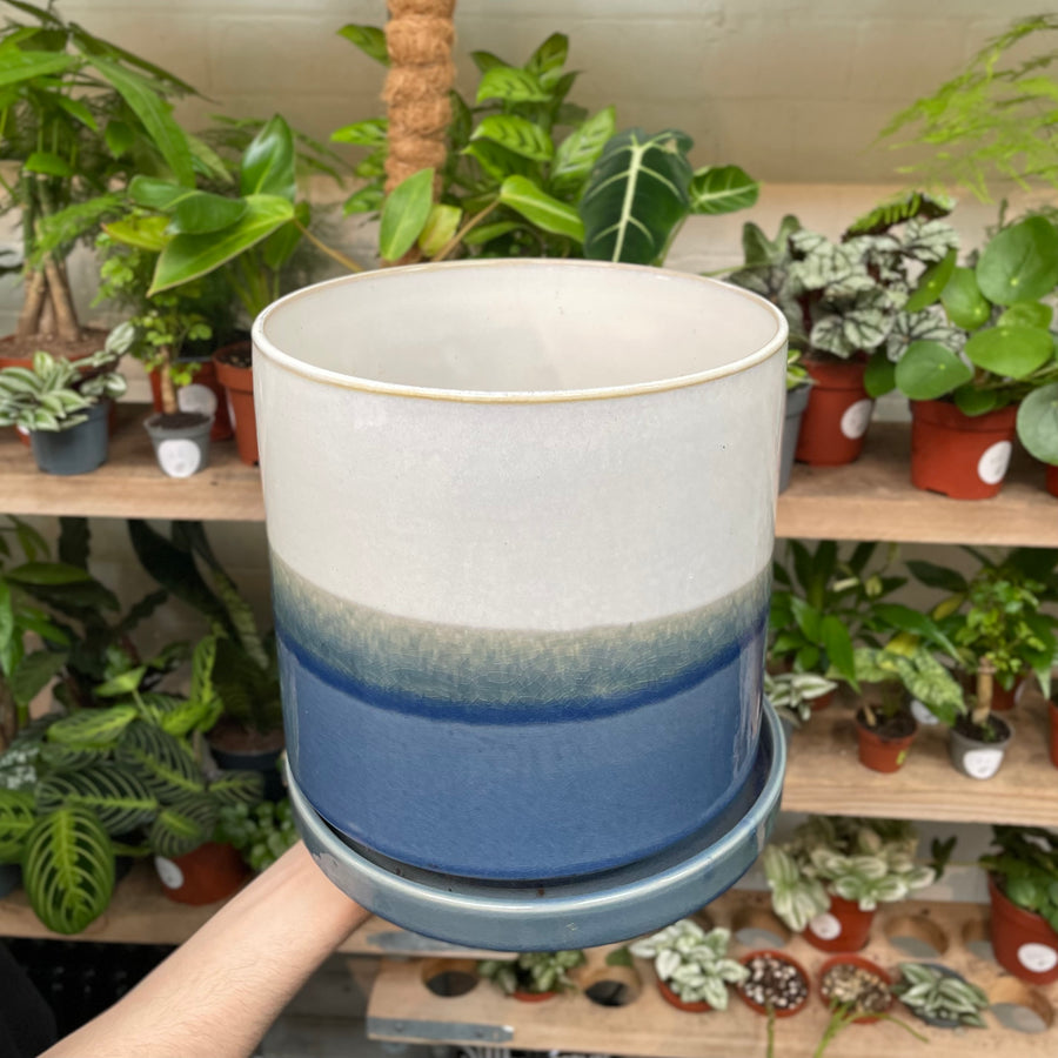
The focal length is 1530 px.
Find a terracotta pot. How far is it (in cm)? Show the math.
Location: (239, 401)
Edges: (228, 346), (252, 466)
Size in the image = √((252 − 228)² + (466 − 346)²) = 122 px
Real size ≈ 11.7 cm
Depth = focal length × real size ÷ size in the image = 1530 × 11.7 ÷ 122 = 146.7 cm
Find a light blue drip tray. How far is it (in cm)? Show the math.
Location: (571, 896)
Edges: (360, 903), (762, 846)
Size in the image = √((762 − 360)² + (903 − 846)²) = 406 px
Real size ≈ 17.3 cm
Depth = focal length × real size ÷ size in the image = 1530 × 17.3 ÷ 406 = 65.2 cm
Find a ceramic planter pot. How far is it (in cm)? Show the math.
Location: (519, 562)
Edges: (509, 938), (528, 261)
Size in the image = √((528 − 509)² + (938 − 261)²) = 677 px
Real size ≈ 27.2 cm
Depth = focal length × real size ÷ size in the image = 1530 × 27.2 ÷ 677 = 61.5 cm
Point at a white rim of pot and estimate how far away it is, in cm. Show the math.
Location: (515, 394)
Edges: (256, 342), (788, 333)
Size in the image = √((788 − 256)² + (342 − 333)²) = 532 px
Real size ≈ 20.2 cm
Depth = focal length × real size ÷ size in the image = 1530 × 20.2 ÷ 532 = 58.1 cm
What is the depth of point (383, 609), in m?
0.61
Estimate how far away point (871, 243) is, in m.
1.41
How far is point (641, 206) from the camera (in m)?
1.25
